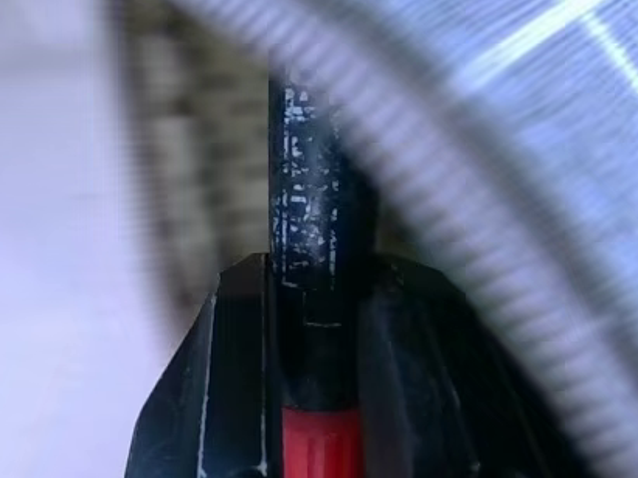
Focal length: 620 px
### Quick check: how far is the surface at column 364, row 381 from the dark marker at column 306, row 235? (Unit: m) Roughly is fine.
0.02 m

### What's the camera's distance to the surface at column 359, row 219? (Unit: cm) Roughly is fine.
8 cm

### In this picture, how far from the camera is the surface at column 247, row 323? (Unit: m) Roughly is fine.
0.07 m

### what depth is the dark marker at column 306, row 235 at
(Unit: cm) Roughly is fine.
8 cm

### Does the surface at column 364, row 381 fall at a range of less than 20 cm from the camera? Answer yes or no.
yes

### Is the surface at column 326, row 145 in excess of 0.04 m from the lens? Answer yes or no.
yes

